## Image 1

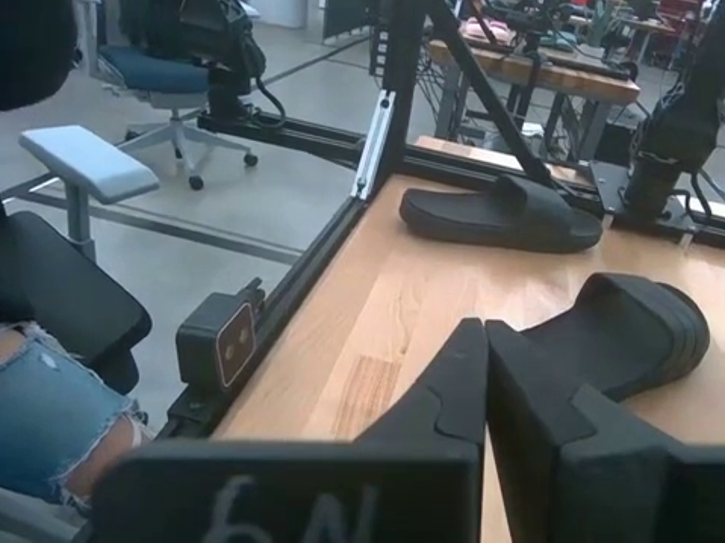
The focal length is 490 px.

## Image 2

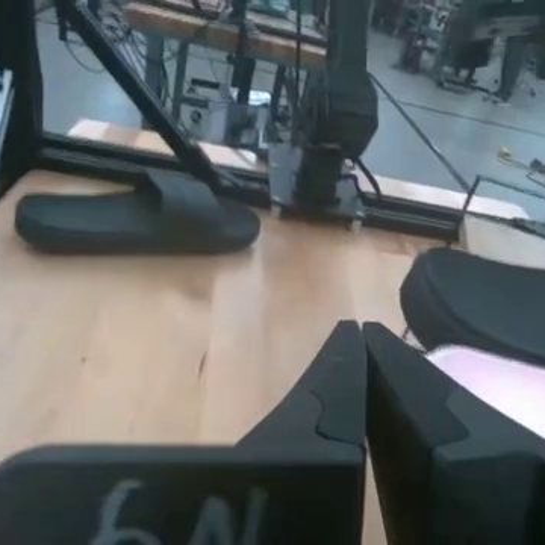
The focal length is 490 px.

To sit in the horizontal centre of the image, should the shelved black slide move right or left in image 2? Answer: right
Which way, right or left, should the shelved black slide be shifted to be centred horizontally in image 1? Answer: left
